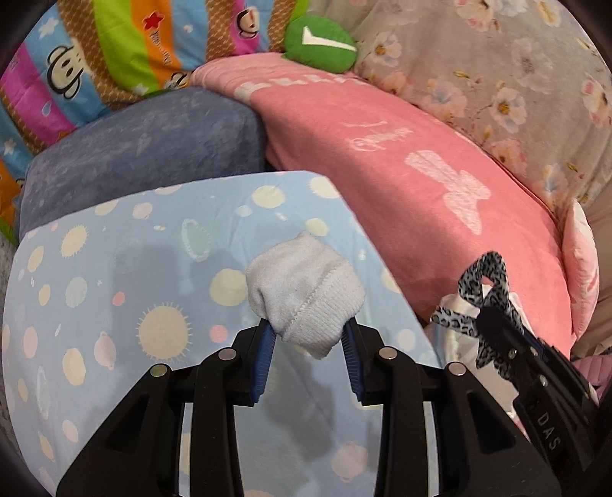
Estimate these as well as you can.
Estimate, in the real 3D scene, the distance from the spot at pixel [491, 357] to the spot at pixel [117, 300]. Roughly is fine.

Looks like 36cm.

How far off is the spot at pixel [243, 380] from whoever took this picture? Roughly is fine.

Depth: 7cm.

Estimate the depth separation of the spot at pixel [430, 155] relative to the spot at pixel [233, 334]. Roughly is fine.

27cm more distance.

